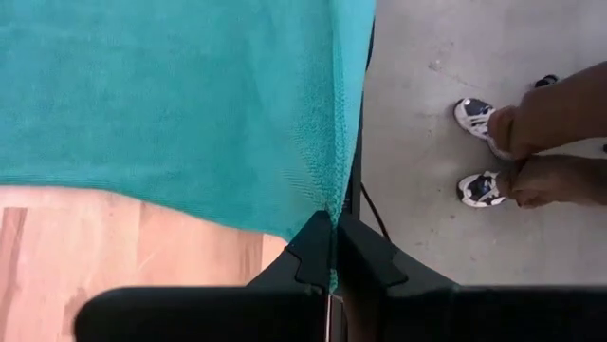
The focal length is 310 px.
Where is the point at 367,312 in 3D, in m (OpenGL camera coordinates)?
(0.014, -0.031, -0.068)

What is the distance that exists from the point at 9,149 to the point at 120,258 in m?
0.101

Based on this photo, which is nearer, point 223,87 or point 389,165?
point 223,87

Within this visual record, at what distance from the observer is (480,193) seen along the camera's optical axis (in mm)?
1000

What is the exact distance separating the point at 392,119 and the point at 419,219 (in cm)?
34.5

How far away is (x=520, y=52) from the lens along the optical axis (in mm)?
1088

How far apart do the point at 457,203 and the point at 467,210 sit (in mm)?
42

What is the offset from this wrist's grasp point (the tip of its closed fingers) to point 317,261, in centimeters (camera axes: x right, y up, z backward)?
(-0.8, 0.0, 4.1)

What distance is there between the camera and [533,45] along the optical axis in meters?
1.096

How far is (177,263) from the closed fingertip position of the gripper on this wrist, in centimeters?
15.5

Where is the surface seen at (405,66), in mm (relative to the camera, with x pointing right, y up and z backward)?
(333, 361, -1025)

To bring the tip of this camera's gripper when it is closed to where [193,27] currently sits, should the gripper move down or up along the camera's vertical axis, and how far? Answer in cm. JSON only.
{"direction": "up", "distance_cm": 12.6}

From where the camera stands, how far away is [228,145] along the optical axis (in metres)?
0.212

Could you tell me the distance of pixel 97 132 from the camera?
210 millimetres

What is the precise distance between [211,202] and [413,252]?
93.2 cm

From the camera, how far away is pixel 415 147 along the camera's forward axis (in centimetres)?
102.1

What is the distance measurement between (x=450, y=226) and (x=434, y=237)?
0.065m

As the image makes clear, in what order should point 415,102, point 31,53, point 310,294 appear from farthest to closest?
point 415,102
point 31,53
point 310,294

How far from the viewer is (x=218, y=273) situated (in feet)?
0.727

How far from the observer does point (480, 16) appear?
1.073 meters

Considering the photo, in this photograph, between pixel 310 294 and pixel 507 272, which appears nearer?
pixel 310 294

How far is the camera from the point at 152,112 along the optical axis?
215 millimetres

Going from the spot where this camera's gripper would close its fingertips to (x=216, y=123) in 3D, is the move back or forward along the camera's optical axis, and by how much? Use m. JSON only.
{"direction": "forward", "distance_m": 0.106}

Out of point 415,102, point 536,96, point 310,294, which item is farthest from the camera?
point 415,102

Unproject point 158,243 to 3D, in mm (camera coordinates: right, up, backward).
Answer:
(-105, -49, -217)

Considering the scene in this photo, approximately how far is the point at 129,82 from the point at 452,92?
106.4cm

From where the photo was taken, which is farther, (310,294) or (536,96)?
(536,96)
